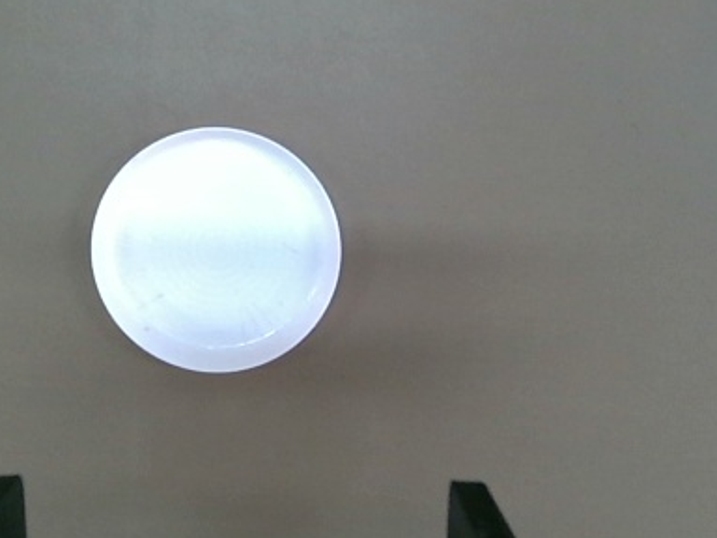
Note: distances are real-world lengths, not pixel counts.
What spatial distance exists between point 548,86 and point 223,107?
0.246 meters

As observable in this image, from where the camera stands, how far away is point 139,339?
21.27 inches

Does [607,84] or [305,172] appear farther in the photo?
[607,84]

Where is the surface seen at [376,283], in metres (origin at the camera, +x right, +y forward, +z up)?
(0.012, 0.569, -0.010)

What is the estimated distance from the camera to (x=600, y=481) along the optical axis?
2.041ft

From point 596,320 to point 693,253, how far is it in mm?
93

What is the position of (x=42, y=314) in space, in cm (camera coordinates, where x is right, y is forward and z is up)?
(-24.5, 54.1, -3.6)

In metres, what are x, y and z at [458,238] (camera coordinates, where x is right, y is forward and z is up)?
(0.076, 0.570, 0.024)

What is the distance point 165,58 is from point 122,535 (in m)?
0.381

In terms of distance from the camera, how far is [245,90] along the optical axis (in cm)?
52.9

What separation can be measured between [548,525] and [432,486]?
0.104 metres

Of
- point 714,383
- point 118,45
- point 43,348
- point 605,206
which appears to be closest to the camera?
point 118,45

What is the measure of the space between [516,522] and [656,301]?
0.213 meters

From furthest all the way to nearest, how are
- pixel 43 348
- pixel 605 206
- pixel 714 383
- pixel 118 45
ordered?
pixel 714 383 → pixel 605 206 → pixel 43 348 → pixel 118 45

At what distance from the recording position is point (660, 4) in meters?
0.556

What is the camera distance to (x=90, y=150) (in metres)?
0.522

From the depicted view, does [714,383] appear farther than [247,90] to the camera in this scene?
Yes

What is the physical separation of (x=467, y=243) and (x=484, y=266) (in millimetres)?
23

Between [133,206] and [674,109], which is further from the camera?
[674,109]

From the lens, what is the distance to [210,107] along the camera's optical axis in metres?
0.528

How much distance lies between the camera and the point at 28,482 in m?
0.563

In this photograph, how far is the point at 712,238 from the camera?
1.955 feet

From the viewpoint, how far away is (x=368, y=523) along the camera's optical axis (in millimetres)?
604
